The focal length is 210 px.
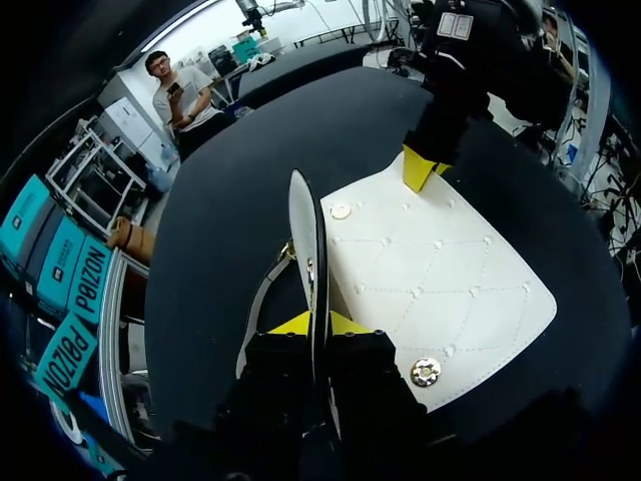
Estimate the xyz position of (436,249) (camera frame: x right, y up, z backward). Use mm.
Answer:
(87, -8, -143)

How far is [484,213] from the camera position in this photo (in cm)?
16.9

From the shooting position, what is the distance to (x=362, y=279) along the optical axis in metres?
0.144

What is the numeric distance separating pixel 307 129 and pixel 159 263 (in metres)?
0.384

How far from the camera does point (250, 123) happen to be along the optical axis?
0.490 m

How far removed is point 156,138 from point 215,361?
191.97 inches

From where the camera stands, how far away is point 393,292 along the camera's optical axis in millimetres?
131

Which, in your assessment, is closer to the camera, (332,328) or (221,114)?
(332,328)

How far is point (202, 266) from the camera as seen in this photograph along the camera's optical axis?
271 millimetres

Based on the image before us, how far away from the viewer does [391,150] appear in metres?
0.254

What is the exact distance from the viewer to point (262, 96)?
798mm

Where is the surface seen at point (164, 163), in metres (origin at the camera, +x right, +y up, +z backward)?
(-3.028, 1.450, -3.131)

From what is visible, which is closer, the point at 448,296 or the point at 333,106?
the point at 448,296

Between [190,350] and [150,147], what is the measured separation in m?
4.441

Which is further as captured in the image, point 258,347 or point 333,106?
point 333,106

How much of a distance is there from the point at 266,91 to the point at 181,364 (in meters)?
1.024

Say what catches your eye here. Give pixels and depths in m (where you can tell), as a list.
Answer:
- small round metal snap (425, 373)
- thin pale strap (258, 299): 0.209 m

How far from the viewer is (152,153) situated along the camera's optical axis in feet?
9.337
